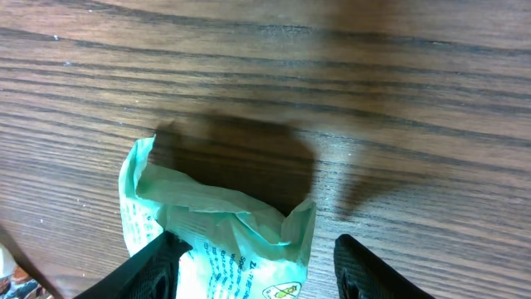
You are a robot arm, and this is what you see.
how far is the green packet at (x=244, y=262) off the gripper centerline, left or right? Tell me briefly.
I'd say 0.2 inches to the left.
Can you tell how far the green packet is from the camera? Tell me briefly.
Depth: 3.3 inches.
